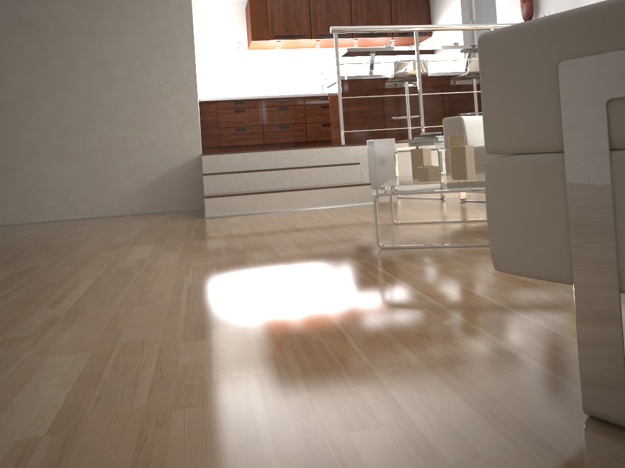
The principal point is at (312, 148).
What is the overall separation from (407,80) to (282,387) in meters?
5.20

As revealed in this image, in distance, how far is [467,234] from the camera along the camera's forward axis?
231cm

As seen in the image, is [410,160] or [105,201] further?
[410,160]

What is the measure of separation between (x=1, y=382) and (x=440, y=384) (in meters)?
0.82

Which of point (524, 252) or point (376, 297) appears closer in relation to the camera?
point (524, 252)

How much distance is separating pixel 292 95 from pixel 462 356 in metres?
6.70

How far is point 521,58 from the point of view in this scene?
802mm

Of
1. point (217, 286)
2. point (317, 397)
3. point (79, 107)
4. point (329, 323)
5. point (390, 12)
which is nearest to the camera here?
point (317, 397)

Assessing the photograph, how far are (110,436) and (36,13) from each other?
416 cm

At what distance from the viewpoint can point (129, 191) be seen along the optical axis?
4.30 metres

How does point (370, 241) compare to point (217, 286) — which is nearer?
point (217, 286)

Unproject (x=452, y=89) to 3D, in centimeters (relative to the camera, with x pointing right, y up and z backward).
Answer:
(164, 70, -627)

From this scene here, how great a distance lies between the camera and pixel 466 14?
714cm

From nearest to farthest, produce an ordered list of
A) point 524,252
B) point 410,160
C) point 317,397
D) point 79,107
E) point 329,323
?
point 524,252
point 317,397
point 329,323
point 79,107
point 410,160

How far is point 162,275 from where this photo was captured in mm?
1893

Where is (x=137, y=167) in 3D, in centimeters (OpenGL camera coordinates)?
(-141, -15, -432)

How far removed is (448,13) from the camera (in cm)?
748

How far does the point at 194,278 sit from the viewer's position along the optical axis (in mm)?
1818

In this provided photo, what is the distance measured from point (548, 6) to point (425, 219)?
139 inches

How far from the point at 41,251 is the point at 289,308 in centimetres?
181

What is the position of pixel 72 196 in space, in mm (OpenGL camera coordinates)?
(-1890, -379, -4217)

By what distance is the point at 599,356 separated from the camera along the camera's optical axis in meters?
0.73

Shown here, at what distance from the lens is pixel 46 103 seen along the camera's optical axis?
4.19 m
